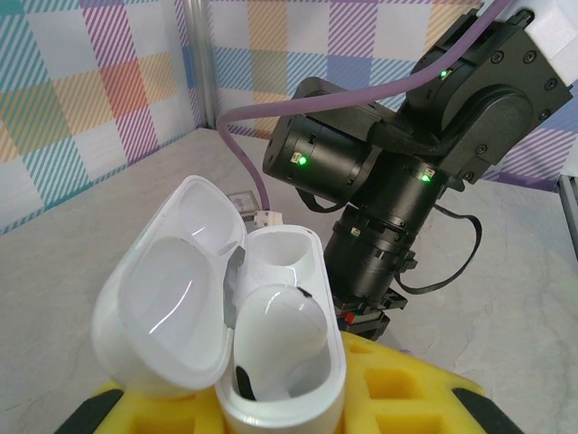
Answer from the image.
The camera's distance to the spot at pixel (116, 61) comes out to 62.8 cm.
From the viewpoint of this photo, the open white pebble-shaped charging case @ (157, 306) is 5.2 cm away.
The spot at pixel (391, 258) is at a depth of 24.8 cm.
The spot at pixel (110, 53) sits 61.4 cm from the camera.
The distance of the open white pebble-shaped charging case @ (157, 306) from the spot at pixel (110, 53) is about 69.8 cm.
